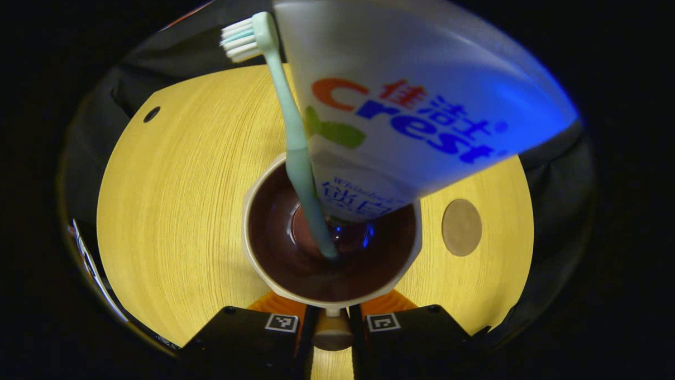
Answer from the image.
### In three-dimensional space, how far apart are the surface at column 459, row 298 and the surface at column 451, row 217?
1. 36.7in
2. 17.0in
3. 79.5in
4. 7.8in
4.

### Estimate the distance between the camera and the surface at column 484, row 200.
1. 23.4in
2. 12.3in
2.

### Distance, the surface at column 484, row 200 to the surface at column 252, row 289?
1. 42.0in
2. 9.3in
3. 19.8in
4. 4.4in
3.

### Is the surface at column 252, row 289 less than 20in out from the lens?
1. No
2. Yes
2.

